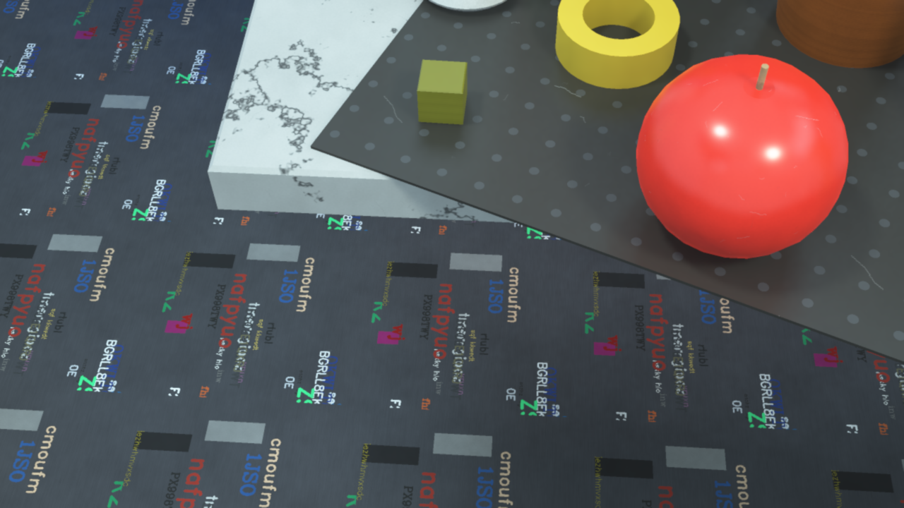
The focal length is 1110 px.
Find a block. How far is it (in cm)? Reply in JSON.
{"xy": [442, 92], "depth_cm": 46.5}
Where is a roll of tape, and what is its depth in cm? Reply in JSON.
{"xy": [614, 55], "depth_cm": 47.7}
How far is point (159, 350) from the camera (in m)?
1.212
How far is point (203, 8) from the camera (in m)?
1.562
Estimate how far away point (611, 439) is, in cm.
113.8
